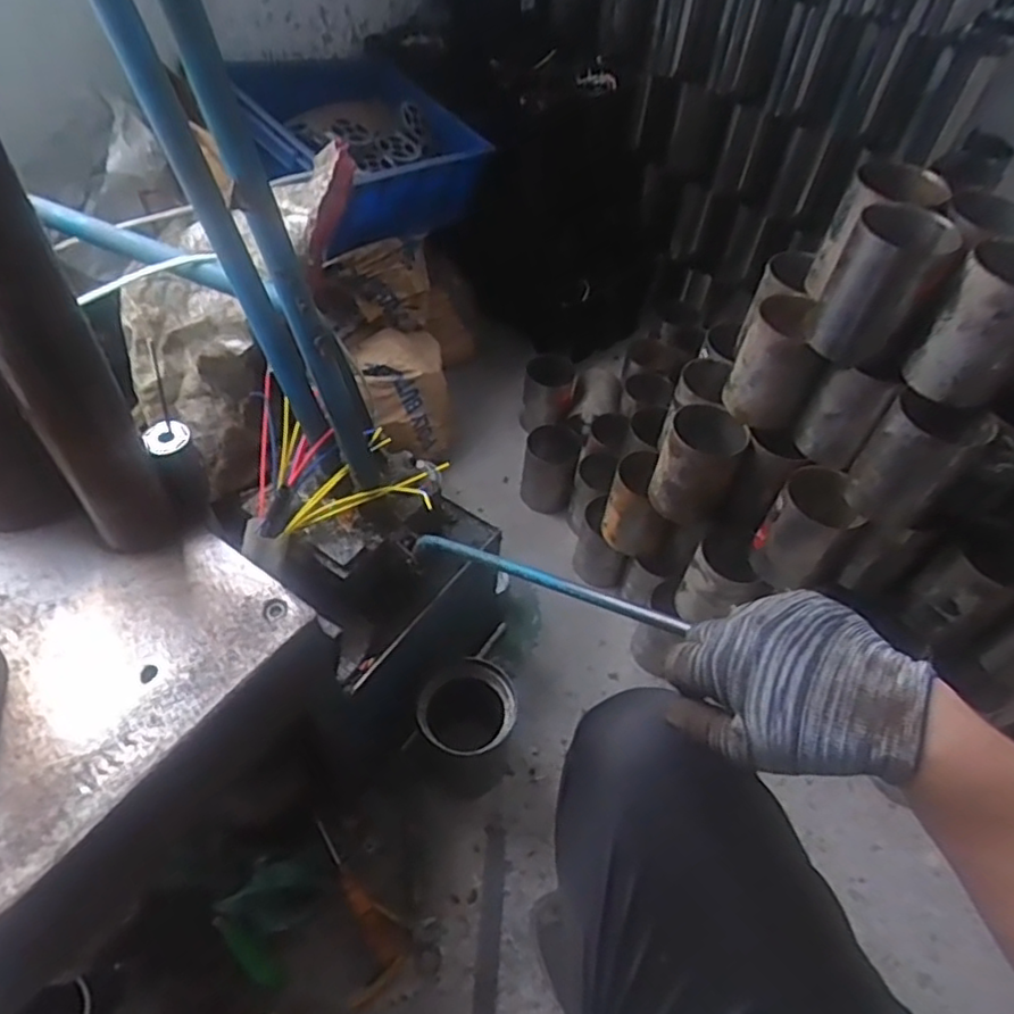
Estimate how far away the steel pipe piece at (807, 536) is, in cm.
82.4
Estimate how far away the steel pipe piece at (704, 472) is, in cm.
90.1
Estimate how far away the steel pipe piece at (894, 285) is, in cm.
71.4
